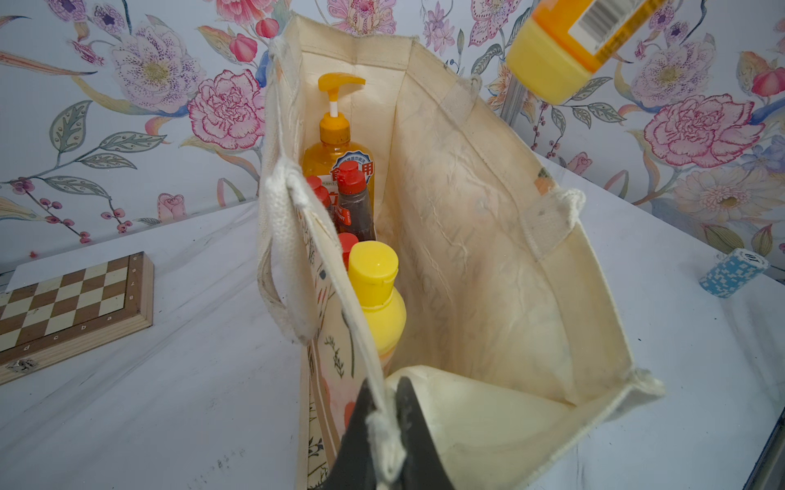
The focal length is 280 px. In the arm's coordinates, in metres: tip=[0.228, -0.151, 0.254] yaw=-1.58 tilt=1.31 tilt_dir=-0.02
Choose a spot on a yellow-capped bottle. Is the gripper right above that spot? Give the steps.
Yellow-capped bottle: at (376, 288)
Where the gripper would land: (389, 393)
Error right in the image ≈ -0.005 m
Error up in the image ≈ 0.054 m
Image right, in the arm's axes = (cos(yaw), sin(yaw)) = (cos(-1.58), sin(-1.58)) = (-0.009, -1.000)
Image up, in the arm's axes = (-sin(yaw), cos(yaw)) = (1.000, -0.009)
Move = error right × image right + error up × image up = -0.005 × (-0.009, -1.000) + 0.054 × (1.000, -0.009) = (0.054, 0.005) m
Target = tip + move = (0.228, -0.151) + (0.054, 0.005) = (0.282, -0.146) m
Distance to move = √(0.054² + 0.005²) = 0.054 m
Lined up (within 0.02 m)? 0.054 ≥ 0.02, so no
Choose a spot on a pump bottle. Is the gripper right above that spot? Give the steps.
Pump bottle: at (337, 144)
Where the gripper would land: (389, 393)
Error right in the image ≈ -0.057 m
Error up in the image ≈ 0.264 m
Image right, in the arm's axes = (cos(yaw), sin(yaw)) = (cos(-1.58), sin(-1.58)) = (-0.009, -1.000)
Image up, in the arm's axes = (-sin(yaw), cos(yaw)) = (1.000, -0.009)
Move = error right × image right + error up × image up = -0.057 × (-0.009, -1.000) + 0.264 × (1.000, -0.009) = (0.265, 0.055) m
Target = tip + move = (0.228, -0.151) + (0.265, 0.055) = (0.493, -0.096) m
Distance to move = √(0.265² + 0.055²) = 0.271 m
Lined up (within 0.02 m)? 0.271 ≥ 0.02, so no
